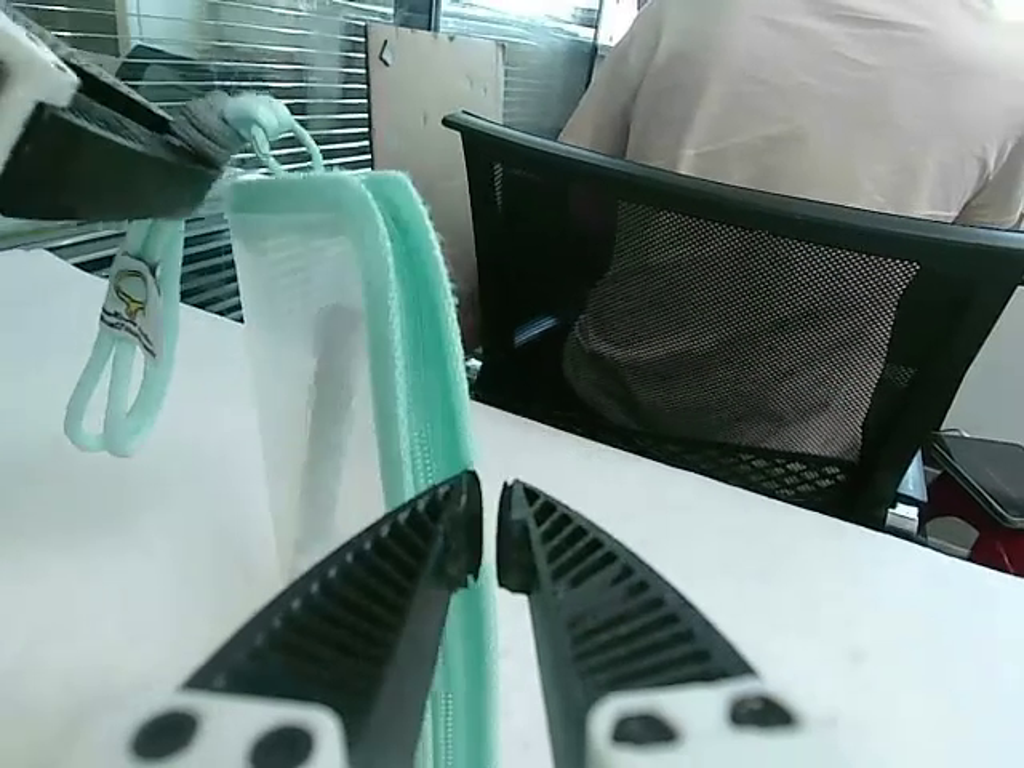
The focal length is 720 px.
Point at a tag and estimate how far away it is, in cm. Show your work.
Location: (133, 304)
Edges: (104, 305), (160, 305)
Apparent span = 160 - 104 = 56 px
Real span ≈ 1.7 cm
Depth = focal length × real span / apparent span = 720 × 1.7 / 56 = 21.9 cm
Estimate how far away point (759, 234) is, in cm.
58.4
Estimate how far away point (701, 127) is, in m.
0.803
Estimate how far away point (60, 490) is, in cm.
40.2
